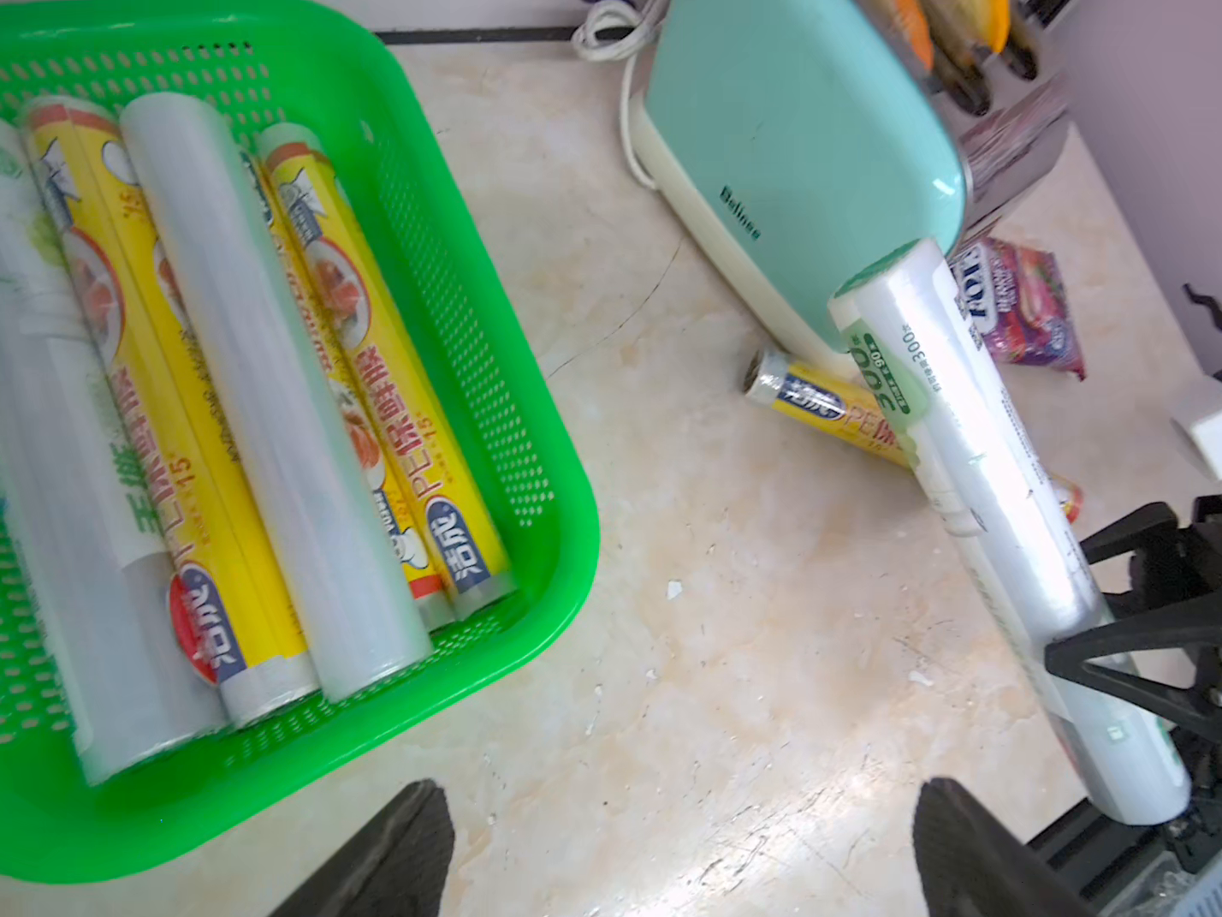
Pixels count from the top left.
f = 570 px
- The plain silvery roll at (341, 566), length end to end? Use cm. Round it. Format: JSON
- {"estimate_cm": 30}
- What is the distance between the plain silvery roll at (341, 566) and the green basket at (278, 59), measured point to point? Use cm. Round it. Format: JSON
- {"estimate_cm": 29}
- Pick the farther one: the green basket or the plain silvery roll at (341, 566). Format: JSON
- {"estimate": "green basket"}
